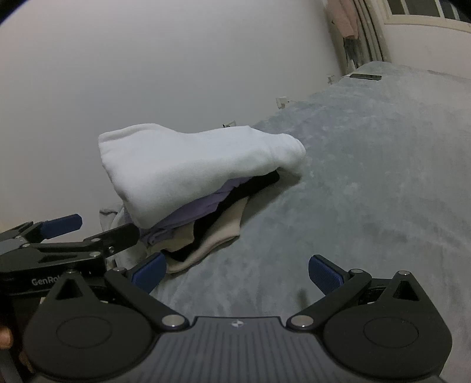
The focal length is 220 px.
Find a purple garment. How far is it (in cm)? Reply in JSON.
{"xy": [205, 205], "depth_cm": 23.5}
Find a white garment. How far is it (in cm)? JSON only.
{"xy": [192, 168], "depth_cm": 20.5}
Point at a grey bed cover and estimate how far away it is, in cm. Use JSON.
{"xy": [380, 200], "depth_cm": 20.0}
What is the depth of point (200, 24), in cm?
100.1
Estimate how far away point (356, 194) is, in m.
0.220
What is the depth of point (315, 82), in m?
1.741
